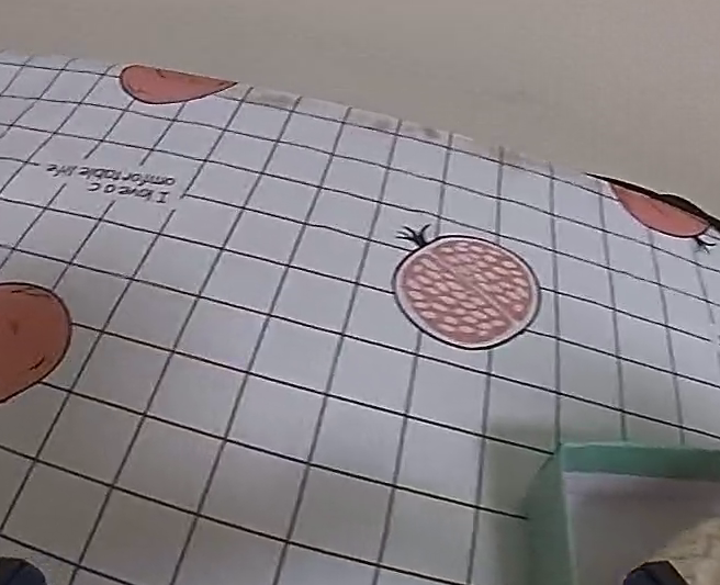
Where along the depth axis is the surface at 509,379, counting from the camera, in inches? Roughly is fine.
~10 in
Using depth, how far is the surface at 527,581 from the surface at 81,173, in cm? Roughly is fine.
~26 cm
